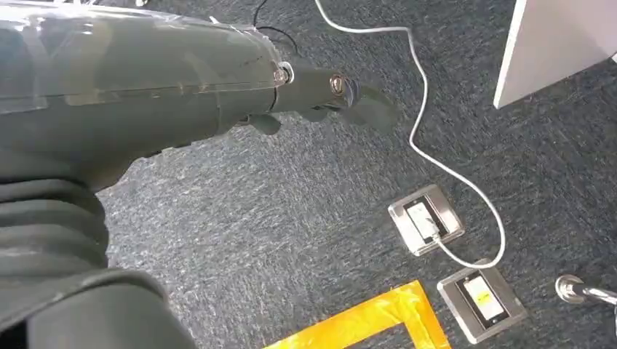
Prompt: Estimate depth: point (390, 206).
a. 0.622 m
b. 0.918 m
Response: a.

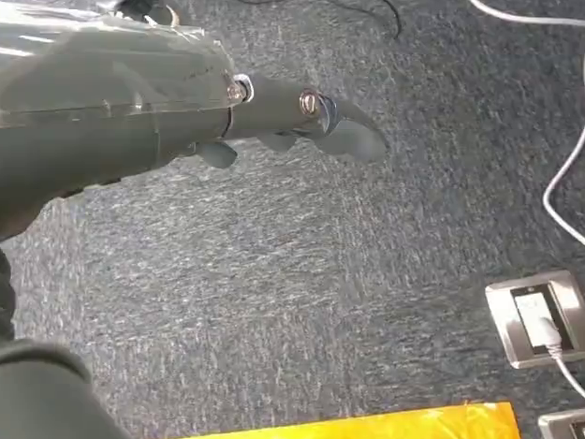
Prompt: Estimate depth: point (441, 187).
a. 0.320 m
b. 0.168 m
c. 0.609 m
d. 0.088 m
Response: c.

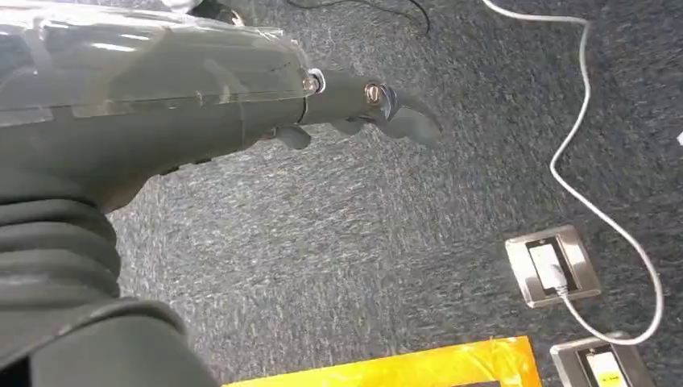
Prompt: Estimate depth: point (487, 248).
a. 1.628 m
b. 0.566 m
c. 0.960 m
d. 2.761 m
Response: b.

